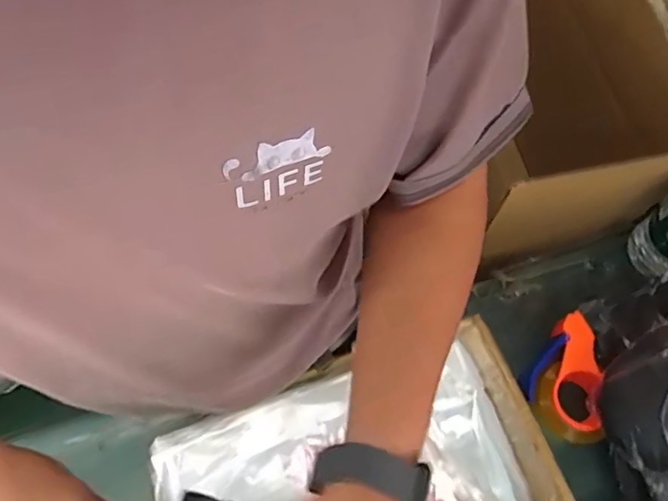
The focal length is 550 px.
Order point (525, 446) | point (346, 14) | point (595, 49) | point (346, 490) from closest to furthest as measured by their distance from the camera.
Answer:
point (346, 14)
point (346, 490)
point (525, 446)
point (595, 49)

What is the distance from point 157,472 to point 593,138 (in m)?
0.823

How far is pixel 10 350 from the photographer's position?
0.297 metres

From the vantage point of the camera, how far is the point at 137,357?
1.067ft

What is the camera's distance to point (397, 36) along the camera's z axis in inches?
8.97

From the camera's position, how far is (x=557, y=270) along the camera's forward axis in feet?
2.767

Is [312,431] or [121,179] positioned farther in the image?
[312,431]

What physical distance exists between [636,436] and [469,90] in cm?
49.7

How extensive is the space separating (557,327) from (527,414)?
24.0 centimetres

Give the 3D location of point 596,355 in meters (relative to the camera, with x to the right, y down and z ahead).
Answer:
(0.364, 0.145, 0.738)

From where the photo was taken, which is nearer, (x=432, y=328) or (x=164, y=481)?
(x=432, y=328)

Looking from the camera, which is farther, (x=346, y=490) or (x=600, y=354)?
(x=600, y=354)

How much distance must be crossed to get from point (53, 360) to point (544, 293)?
0.696 meters

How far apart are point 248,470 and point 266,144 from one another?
55.5cm

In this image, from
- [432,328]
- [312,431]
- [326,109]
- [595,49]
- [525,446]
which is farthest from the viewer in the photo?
[595,49]

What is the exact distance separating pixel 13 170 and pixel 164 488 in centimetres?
53.1

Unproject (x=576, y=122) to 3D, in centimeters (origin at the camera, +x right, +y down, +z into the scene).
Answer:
(43.1, -22.7, 93.9)

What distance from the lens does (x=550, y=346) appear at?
2.477 feet

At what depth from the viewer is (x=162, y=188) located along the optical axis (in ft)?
0.725

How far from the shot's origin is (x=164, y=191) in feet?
0.732

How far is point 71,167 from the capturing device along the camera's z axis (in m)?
0.205

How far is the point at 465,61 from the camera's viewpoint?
0.274 metres

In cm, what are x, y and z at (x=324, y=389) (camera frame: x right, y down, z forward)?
(-1.0, 17.5, 69.8)
